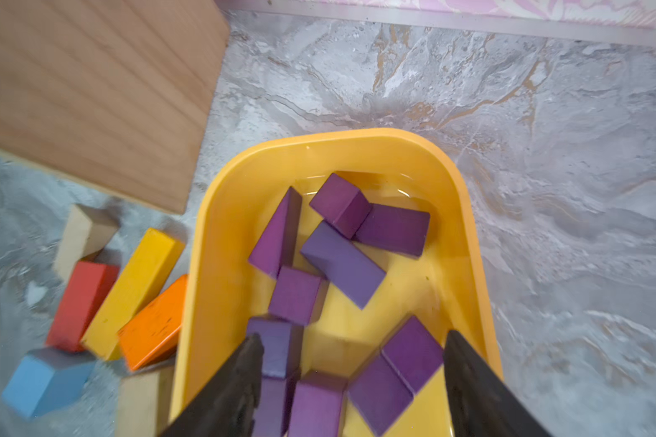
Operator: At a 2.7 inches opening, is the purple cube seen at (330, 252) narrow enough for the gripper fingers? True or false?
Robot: true
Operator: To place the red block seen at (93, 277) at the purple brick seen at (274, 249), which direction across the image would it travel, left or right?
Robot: right
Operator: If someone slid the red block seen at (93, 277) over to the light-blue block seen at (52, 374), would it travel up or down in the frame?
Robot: down
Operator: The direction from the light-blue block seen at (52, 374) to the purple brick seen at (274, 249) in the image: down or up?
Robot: up
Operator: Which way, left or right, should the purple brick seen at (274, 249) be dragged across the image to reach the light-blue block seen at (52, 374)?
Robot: left
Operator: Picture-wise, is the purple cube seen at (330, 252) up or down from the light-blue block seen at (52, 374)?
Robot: up
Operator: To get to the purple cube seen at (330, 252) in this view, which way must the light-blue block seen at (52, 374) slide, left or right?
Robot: right
